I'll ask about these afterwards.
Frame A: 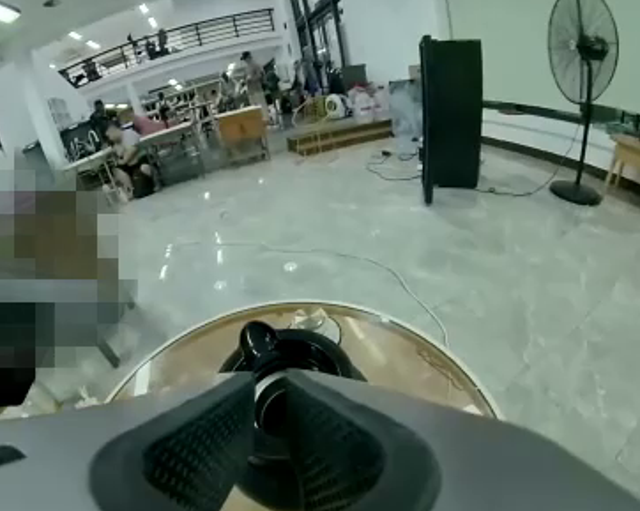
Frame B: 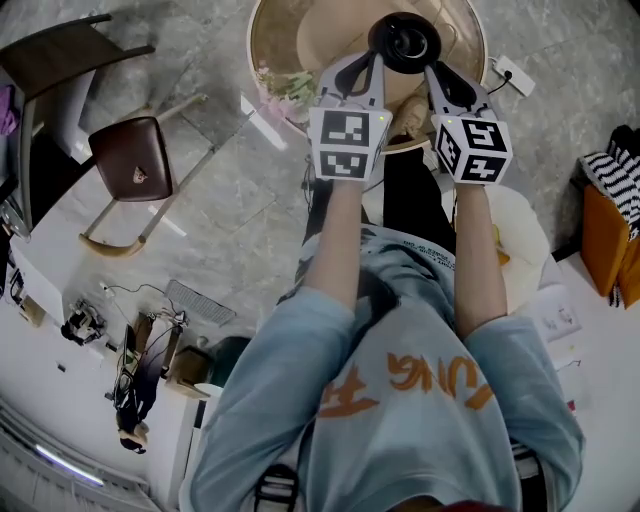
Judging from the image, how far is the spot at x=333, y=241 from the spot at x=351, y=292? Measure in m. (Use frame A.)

approx. 0.44 meters

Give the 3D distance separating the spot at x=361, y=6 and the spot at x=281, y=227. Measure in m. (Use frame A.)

approx. 4.33 meters

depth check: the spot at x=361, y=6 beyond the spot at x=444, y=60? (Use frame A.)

yes

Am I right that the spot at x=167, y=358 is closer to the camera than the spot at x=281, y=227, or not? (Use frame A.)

yes

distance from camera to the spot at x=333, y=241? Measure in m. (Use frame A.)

approx. 1.54 meters

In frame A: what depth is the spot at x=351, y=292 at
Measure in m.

approx. 1.18 meters

